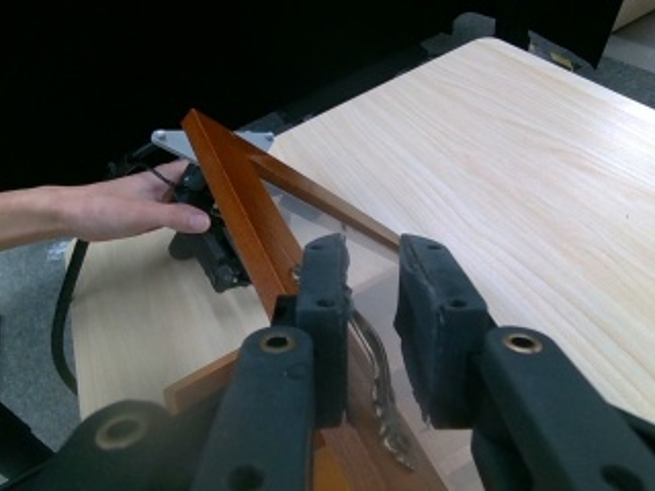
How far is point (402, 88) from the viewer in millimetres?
560

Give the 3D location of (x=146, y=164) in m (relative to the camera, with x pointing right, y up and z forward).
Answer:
(-0.149, 0.067, 0.366)

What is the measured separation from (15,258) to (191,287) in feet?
5.20

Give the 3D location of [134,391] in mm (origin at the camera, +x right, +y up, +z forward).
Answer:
(-158, -120, 365)

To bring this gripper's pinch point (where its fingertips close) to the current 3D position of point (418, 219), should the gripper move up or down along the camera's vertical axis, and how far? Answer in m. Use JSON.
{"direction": "up", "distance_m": 0.031}

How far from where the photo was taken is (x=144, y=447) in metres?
0.05

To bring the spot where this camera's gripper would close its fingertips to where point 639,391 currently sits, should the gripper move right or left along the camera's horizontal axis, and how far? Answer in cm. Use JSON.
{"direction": "right", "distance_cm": 19.0}

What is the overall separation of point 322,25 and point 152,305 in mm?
798

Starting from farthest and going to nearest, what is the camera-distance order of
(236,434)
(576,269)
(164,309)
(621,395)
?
(164,309) → (576,269) → (621,395) → (236,434)

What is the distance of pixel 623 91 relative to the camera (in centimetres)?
147.9

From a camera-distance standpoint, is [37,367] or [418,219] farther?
[37,367]

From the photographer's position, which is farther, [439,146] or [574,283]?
[439,146]

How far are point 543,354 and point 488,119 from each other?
46.9 cm

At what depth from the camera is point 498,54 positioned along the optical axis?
1.851 feet

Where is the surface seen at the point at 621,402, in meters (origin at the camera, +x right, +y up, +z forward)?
(0.188, -0.100, 0.280)

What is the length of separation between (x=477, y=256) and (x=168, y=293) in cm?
28.5

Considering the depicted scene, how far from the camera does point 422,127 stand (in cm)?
50.2

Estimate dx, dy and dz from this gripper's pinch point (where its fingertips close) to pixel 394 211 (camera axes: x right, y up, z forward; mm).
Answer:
(54, 39, 317)

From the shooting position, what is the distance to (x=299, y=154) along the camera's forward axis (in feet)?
1.71

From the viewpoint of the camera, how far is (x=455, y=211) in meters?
0.41

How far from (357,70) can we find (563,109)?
714 mm

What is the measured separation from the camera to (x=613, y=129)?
43.3 cm

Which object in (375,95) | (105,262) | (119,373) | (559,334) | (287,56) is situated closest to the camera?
(559,334)

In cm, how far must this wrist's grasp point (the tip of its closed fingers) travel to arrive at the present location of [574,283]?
29.1

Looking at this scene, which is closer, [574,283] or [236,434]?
[236,434]

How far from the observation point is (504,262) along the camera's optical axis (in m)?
0.36

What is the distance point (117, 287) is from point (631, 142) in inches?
20.45
